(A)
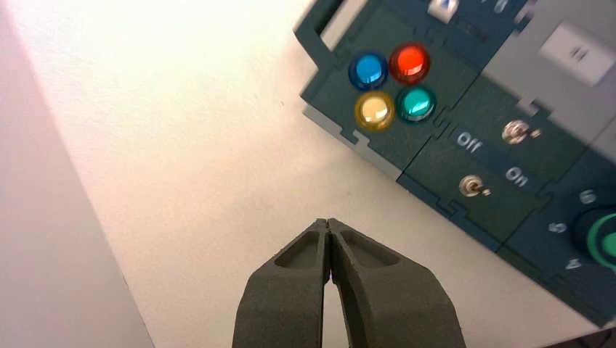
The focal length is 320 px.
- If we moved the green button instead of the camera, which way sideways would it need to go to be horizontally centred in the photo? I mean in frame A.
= left
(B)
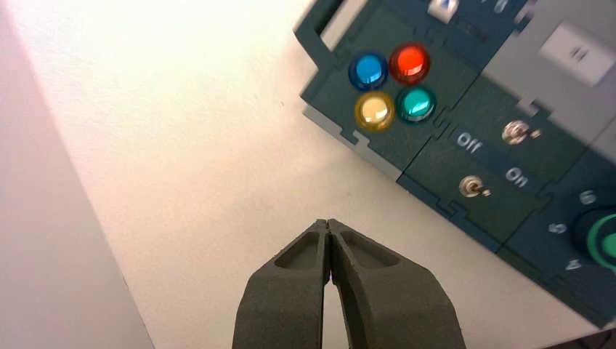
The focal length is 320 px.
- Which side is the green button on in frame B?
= right
